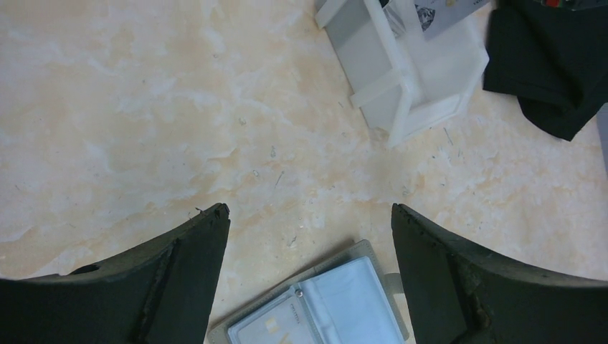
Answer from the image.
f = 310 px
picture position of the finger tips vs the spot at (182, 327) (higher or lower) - higher
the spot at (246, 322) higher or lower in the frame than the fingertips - lower
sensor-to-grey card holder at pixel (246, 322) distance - 238 mm
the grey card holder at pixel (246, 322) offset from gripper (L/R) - 49 mm left
